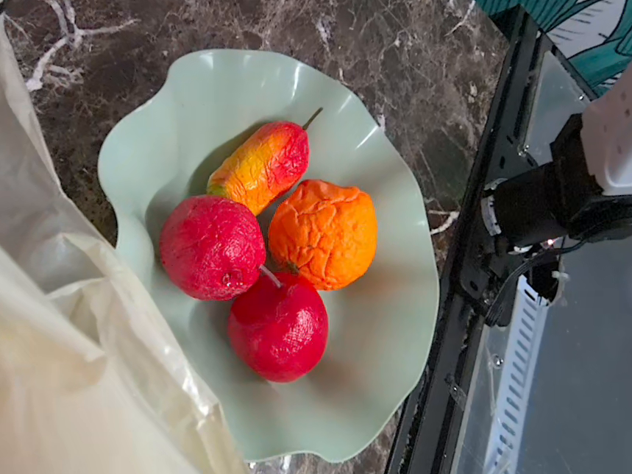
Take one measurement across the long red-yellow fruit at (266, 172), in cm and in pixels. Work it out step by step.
Real size ≈ 3.9 cm
Opposite edges: (240, 145), (285, 192)
Size in pixels = sqrt((285 - 240)^2 + (192 - 145)^2) = 65 px
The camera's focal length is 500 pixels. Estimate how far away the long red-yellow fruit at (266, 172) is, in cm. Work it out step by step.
Distance = focal length * real size / size in pixels = 500 * 3.9 / 65 = 30.0 cm
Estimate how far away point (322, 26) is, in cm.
43.2
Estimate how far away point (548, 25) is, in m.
0.637
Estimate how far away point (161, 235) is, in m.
0.275
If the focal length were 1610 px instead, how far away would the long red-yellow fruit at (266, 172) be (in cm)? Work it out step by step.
Distance = focal length * real size / size in pixels = 1610 * 3.9 / 65 = 96.6 cm
